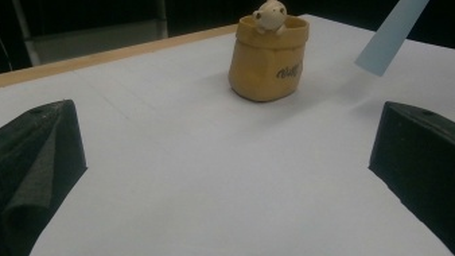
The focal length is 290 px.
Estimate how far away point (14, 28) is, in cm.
136.5
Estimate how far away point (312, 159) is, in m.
0.243
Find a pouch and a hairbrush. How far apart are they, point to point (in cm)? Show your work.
Pouch: at (268, 59), depth: about 29.2 cm
Hairbrush: at (399, 24), depth: about 28.2 cm
Gap in the image plane: about 13.0 cm
Depth gap = 29.2 - 28.2 = 1.0 cm
Total distance = sqrt(gap in the image plane^2 + depth gap^2) = sqrt(13.0^2 + 1.0^2) = 13.0 cm
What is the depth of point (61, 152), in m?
0.075
